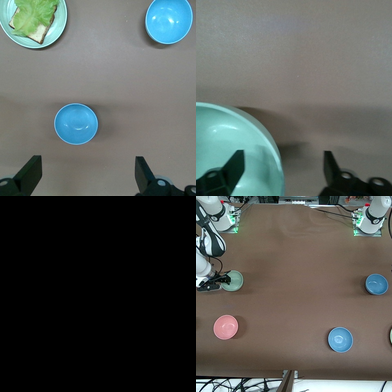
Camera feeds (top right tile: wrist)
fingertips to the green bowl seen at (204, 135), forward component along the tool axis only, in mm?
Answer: roughly 12 millimeters
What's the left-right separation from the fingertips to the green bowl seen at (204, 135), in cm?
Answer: left 8.9 centimeters
